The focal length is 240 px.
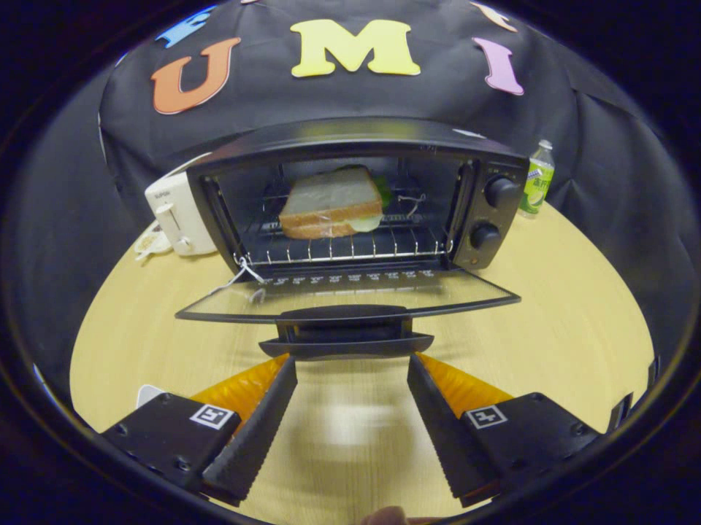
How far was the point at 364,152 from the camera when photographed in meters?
0.147

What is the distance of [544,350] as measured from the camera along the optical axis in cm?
17.8

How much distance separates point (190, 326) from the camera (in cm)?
23.5

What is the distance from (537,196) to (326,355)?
0.463 m

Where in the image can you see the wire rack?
(348,247)

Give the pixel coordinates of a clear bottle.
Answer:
(537, 181)

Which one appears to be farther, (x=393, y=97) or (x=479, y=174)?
(x=393, y=97)

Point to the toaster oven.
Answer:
(348, 197)

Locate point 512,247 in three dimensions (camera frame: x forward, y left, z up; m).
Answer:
(0.314, -0.261, 0.029)

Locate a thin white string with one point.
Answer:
(247, 268)

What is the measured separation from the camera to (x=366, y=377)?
0.191 meters

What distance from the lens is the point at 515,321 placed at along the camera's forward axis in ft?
0.711

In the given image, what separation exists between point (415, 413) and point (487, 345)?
0.359ft

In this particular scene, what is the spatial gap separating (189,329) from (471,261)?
343mm

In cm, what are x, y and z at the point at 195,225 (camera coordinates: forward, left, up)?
(27.6, 21.9, 6.1)

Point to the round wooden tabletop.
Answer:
(560,313)

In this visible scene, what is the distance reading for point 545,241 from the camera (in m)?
0.330

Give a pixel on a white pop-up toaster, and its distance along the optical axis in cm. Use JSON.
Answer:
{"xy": [177, 211], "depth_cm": 25.0}

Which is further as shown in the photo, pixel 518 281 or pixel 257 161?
pixel 518 281

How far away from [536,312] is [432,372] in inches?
8.63

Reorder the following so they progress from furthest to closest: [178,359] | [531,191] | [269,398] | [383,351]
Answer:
1. [531,191]
2. [178,359]
3. [383,351]
4. [269,398]

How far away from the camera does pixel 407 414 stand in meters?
0.156

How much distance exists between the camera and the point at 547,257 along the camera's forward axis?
11.65 inches
